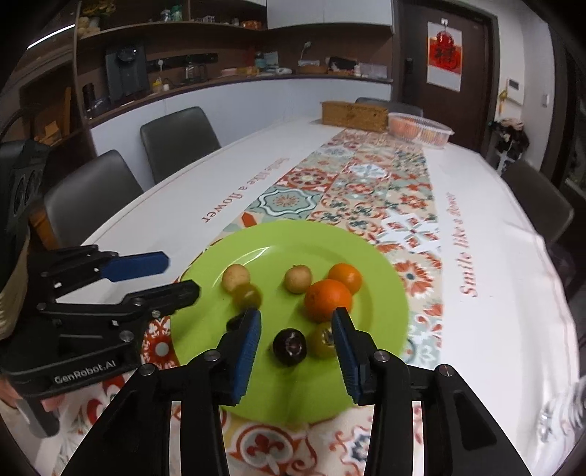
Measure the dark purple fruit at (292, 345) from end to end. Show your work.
True size ≈ 2.5 cm
Edges: (273, 352), (306, 341)
Size in pixels = sqrt((306 - 273)^2 + (352 - 341)^2) = 35 px
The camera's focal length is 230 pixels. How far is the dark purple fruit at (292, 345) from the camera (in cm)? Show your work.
Depth = focal length * true size / size in pixels = 230 * 2.5 / 35 = 16.4 cm
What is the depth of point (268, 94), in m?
1.370
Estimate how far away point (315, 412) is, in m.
0.122
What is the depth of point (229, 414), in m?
0.133
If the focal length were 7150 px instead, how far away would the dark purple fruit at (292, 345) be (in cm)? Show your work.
Depth = focal length * true size / size in pixels = 7150 * 2.5 / 35 = 510.7 cm
